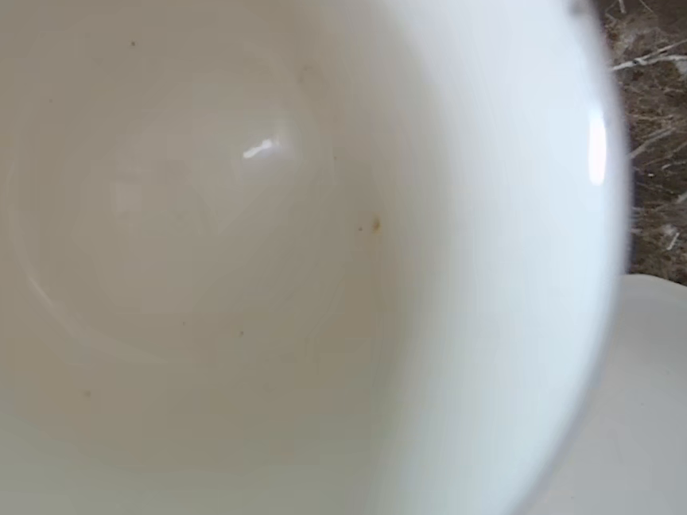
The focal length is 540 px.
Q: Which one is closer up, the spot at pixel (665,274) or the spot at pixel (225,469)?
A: The spot at pixel (225,469).
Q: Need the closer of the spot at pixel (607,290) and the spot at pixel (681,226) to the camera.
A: The spot at pixel (607,290).
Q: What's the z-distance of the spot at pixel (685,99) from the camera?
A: 451 millimetres.
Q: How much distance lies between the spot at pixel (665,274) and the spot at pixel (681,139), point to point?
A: 99 millimetres.
